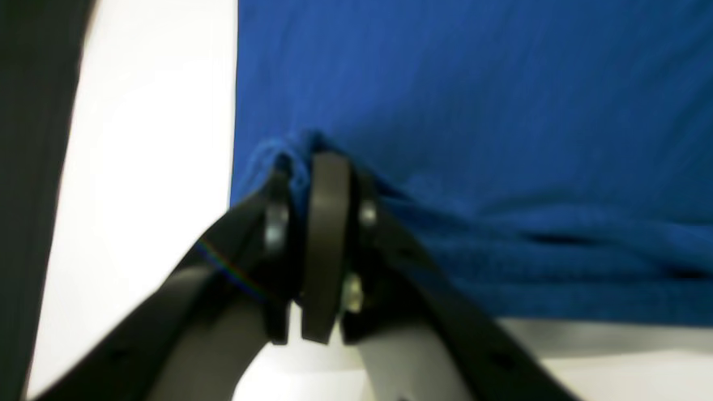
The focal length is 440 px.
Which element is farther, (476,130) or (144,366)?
(476,130)

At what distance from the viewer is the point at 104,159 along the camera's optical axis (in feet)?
0.740

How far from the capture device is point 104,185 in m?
0.222

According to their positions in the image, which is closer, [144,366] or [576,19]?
[144,366]

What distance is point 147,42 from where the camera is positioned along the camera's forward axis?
24.4cm

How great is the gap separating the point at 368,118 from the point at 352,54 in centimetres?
4.0

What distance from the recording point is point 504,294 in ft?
0.685

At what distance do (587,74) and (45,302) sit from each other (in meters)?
0.312

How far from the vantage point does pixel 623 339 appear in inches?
8.77

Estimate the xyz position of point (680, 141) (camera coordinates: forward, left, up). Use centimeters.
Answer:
(25.1, -17.3, 3.1)

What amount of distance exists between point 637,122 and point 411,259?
22.3cm

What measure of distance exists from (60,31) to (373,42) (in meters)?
0.179

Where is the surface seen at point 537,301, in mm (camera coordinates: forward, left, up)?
(215, -85, -48)

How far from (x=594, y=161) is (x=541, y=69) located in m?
0.059

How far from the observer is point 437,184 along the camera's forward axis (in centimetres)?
23.4

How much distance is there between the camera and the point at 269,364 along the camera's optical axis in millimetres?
205

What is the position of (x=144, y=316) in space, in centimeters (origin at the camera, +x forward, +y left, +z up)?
(6.6, 3.3, -1.8)

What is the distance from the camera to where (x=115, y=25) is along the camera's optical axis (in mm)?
245

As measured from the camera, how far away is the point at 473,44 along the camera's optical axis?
0.845 feet

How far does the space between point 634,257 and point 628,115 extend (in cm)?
7.9
